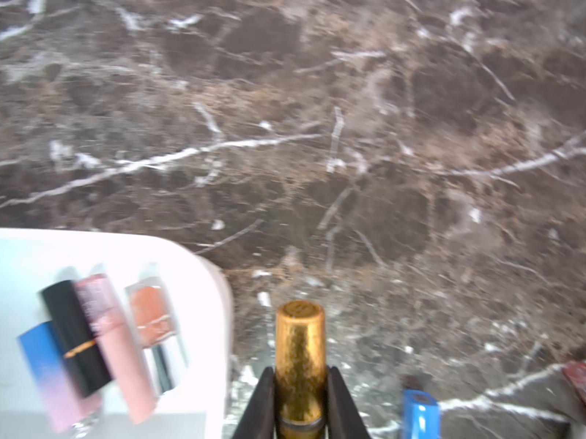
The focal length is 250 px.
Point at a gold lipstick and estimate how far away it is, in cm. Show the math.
Pixel: (300, 337)
Endpoints: (275, 369), (326, 369)
Size in pixels = 326 - 275 = 51 px
Actual size: about 1.7 cm
Distance = focal length * actual size / size in pixels = 250 * 1.7 / 51 = 8.3 cm
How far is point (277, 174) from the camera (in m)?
0.211
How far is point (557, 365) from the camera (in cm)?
20.0
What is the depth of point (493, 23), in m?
0.229
